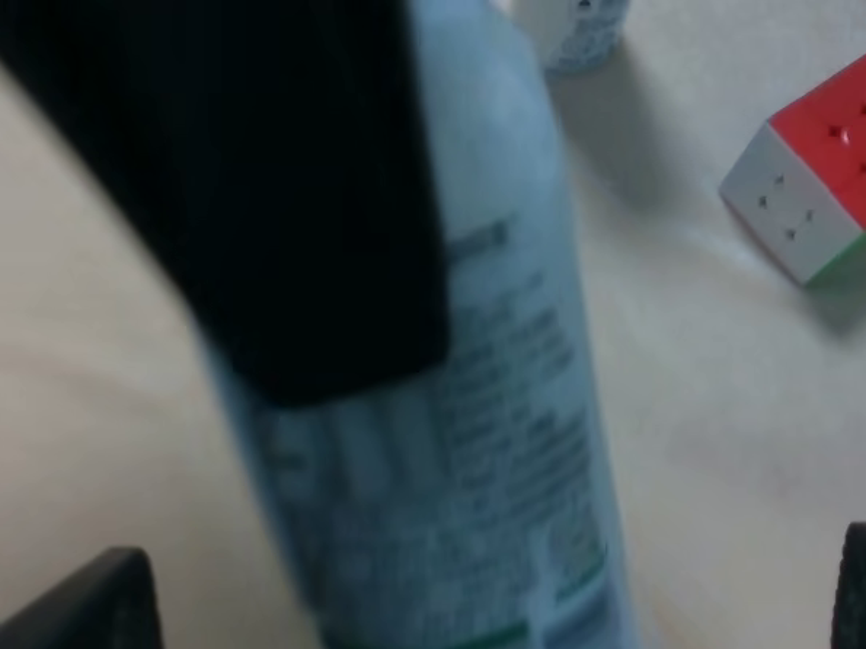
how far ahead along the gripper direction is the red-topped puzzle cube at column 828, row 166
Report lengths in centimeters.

24.1

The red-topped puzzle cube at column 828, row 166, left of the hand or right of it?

right

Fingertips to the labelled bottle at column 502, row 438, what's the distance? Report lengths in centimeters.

2.5

